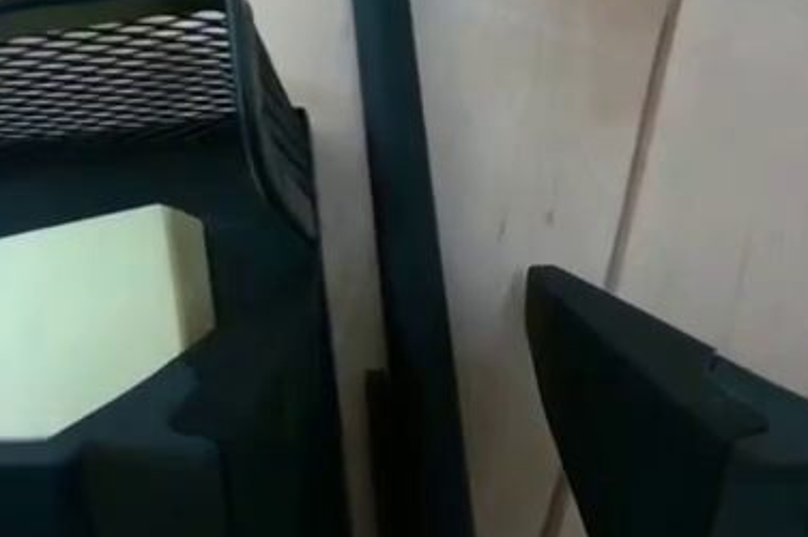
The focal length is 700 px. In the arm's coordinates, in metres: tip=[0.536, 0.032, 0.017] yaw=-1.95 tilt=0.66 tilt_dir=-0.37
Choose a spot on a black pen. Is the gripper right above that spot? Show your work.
Black pen: at (396, 151)
Where the gripper would land: (427, 297)
Gap right in the picture ≈ -0.005 m
Gap up in the picture ≈ 0.023 m
Picture right, in the arm's axes = (cos(yaw), sin(yaw)) = (cos(-1.95), sin(-1.95)) = (-0.370, -0.929)
Picture up, in the arm's axes = (-sin(yaw), cos(yaw)) = (0.929, -0.370)
Move = gap right * picture right + gap up * picture up = -0.005 * (-0.370, -0.929) + 0.023 * (0.929, -0.370) = (0.023, -0.004) m
New position = tip + move = (0.536, 0.032) + (0.023, -0.004) = (0.559, 0.028) m
Length of the move = sqrt(0.023^2 + (-0.004)^2) = 0.023 m
Lined up (within 0.02 m)? 0.023 >= 0.02, so no
